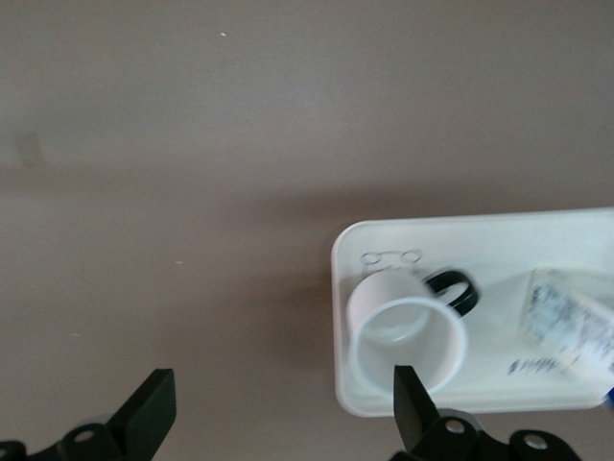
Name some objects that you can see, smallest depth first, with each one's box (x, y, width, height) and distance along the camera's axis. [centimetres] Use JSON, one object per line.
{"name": "white mug", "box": [346, 270, 133, 125], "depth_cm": 39.2}
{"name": "white tray", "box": [332, 208, 282, 209], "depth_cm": 40.7}

